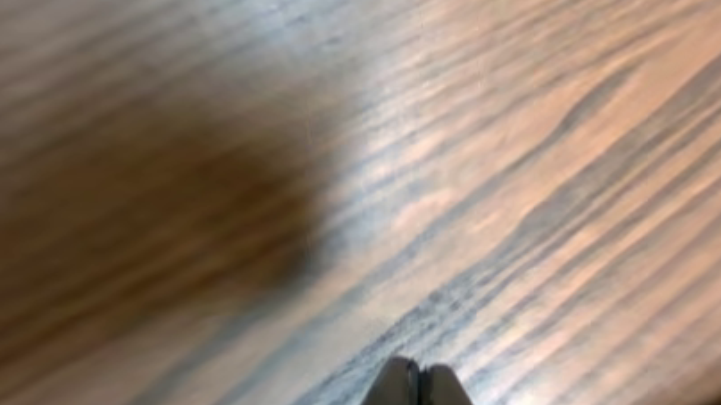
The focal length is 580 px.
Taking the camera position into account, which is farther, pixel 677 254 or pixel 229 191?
pixel 677 254

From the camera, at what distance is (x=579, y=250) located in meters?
0.130

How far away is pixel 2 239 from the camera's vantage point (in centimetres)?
10.7

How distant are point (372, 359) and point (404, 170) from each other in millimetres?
41

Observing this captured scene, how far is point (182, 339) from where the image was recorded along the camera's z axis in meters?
0.116

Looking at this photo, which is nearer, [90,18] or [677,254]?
[90,18]

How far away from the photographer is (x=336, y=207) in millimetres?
117

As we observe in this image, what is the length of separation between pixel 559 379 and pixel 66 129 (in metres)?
0.116

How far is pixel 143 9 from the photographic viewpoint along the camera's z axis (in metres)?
0.105

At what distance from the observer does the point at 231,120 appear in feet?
0.363

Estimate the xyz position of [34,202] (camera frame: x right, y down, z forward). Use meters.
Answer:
(-0.056, 0.000, 0.107)

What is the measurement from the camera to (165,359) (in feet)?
0.380

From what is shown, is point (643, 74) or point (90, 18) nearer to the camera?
point (90, 18)

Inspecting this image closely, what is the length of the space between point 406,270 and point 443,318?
14 mm

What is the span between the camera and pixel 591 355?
0.135 metres

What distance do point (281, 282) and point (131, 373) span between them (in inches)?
1.26

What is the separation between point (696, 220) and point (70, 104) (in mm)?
138

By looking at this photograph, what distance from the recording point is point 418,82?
0.116m

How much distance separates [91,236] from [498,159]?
0.263 ft

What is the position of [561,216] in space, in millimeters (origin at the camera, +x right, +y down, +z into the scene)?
(45, 3, 127)

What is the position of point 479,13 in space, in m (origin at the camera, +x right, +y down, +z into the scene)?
(0.025, -0.039, 0.116)
